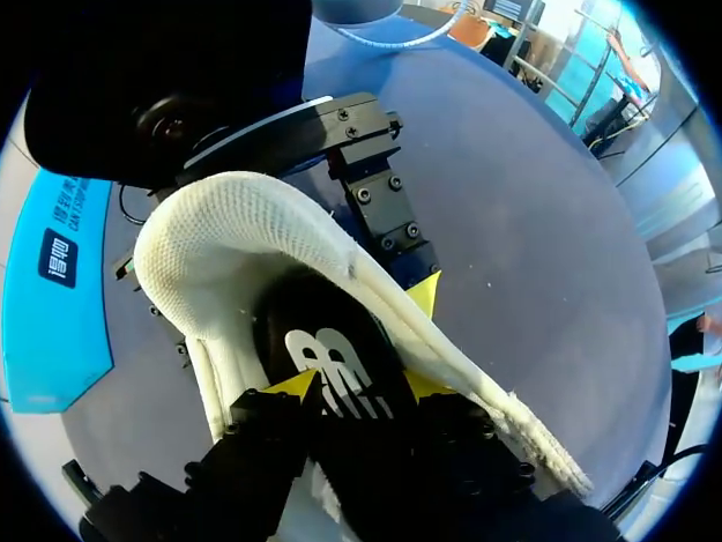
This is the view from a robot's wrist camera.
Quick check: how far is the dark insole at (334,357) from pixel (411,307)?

About 5.6 centimetres

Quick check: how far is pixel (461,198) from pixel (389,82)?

About 17.2 centimetres

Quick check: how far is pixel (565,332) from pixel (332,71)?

About 36.8 centimetres

